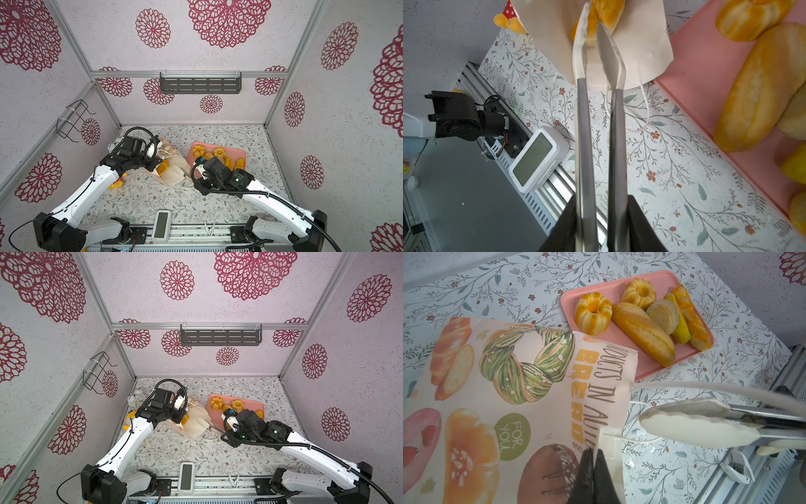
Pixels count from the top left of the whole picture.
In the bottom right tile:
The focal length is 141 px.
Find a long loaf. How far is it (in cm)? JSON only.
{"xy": [643, 332], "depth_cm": 32.7}
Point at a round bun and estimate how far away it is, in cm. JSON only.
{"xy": [662, 315], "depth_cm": 33.1}
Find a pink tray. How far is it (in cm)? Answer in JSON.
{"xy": [645, 368], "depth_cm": 35.3}
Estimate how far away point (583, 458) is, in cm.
8.2
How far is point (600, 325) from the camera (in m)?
0.327
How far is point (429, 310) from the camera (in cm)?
31.0
